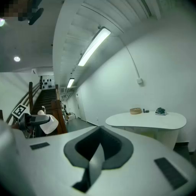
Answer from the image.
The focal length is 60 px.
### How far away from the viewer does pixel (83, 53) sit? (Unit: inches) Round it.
45 in

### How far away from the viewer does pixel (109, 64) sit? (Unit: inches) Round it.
56 in

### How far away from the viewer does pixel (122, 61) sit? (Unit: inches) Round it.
44 in

